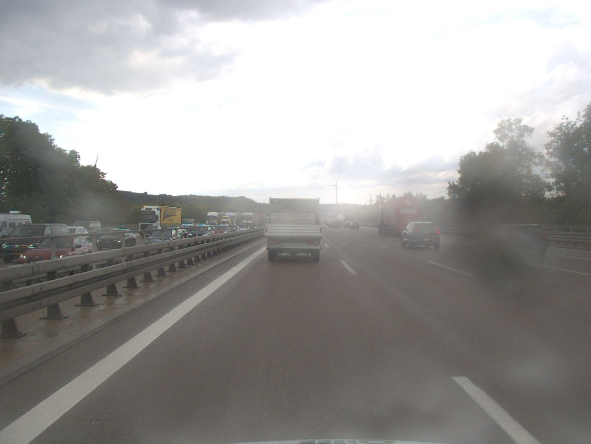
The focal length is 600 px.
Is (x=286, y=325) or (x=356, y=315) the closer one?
(x=286, y=325)

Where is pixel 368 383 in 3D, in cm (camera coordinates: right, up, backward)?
(71, -150, -583)

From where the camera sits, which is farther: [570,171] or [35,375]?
[570,171]

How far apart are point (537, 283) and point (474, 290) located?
109 inches

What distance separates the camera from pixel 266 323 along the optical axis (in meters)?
9.01

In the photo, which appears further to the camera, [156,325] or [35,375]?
[156,325]

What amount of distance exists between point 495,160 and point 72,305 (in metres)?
74.4

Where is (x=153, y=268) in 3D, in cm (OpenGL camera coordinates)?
(-309, -97, -1309)

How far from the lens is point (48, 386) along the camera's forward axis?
18.4 ft

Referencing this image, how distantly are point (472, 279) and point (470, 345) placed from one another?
8950 millimetres

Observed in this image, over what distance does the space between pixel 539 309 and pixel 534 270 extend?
880 cm

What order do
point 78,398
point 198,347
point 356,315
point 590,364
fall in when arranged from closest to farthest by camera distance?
point 78,398, point 590,364, point 198,347, point 356,315

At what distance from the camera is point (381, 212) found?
61033 millimetres

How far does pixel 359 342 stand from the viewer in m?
7.69

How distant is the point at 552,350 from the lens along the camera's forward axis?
23.7 feet

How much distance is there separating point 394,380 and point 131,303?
6.01 metres

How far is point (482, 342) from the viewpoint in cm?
753

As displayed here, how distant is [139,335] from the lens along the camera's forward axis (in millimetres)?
7959

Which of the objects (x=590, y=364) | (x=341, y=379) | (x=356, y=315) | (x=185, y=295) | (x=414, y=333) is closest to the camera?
(x=341, y=379)

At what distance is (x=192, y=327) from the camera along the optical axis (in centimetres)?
870

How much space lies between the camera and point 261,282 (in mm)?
15041

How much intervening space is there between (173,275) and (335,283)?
430 centimetres

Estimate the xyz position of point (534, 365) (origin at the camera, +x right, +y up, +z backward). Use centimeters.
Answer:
(259, -149, -641)
